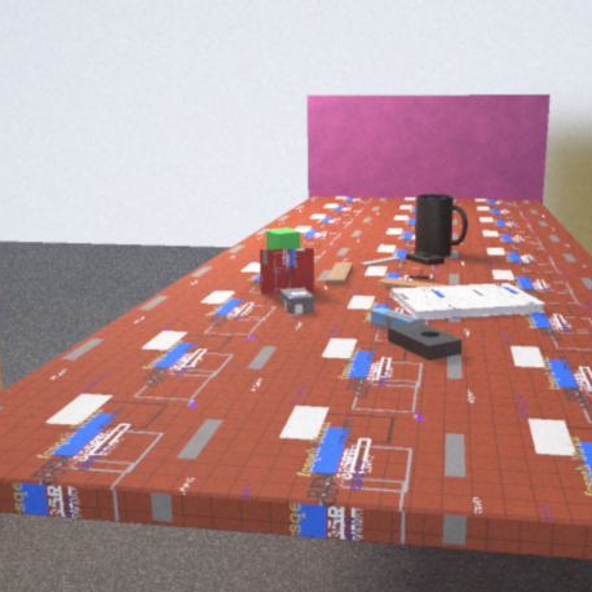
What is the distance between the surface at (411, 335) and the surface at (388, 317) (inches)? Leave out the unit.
3.6
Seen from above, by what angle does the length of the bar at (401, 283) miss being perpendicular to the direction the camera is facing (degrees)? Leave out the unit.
35
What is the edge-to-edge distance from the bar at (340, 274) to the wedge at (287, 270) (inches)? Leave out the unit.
0.9
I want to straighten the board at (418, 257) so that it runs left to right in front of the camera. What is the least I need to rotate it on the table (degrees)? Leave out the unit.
62
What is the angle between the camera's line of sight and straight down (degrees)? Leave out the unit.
76
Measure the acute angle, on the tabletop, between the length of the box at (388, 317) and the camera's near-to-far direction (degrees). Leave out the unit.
37
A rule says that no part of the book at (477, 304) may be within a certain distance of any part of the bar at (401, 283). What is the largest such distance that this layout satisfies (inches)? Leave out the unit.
0.6
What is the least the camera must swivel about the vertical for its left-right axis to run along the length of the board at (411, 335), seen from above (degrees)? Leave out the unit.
64
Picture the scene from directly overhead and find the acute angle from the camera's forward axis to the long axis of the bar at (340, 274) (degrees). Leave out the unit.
10
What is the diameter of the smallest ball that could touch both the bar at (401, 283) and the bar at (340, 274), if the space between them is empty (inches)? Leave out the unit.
2.0
